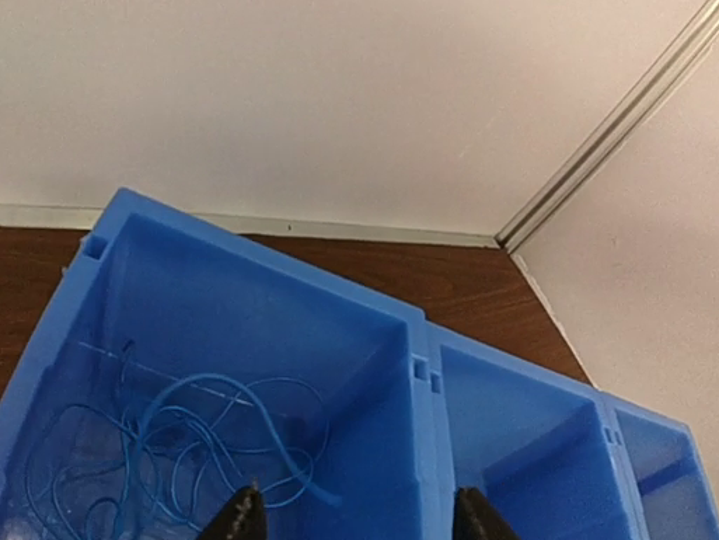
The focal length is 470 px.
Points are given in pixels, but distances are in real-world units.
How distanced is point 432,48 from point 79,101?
26.1cm

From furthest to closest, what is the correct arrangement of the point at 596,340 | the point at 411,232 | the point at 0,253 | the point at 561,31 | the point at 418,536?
the point at 596,340, the point at 411,232, the point at 561,31, the point at 0,253, the point at 418,536

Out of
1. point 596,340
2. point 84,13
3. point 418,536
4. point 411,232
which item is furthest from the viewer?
point 596,340

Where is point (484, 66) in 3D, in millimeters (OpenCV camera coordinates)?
(111, -179, 381)

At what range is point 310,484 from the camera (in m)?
0.241

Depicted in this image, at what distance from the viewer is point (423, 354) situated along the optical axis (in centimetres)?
20.9

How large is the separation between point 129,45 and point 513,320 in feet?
1.489

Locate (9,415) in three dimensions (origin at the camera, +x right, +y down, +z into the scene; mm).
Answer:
(-98, 41, 102)

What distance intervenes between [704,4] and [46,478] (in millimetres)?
740

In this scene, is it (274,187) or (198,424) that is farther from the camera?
(274,187)

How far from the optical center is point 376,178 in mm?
445

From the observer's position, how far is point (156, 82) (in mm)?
268

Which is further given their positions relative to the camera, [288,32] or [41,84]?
[288,32]

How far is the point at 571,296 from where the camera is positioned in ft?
1.980

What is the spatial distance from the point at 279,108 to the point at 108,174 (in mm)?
135

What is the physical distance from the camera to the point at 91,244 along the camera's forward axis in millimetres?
156

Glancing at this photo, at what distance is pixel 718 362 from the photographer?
1.451 ft

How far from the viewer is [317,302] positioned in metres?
0.207

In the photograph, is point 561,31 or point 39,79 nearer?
point 39,79

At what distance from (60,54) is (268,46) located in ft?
0.440

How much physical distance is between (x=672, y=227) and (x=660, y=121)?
0.137m

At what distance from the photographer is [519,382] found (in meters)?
0.251

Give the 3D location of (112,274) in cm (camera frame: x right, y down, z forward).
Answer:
(-10.3, 0.2, 17.9)
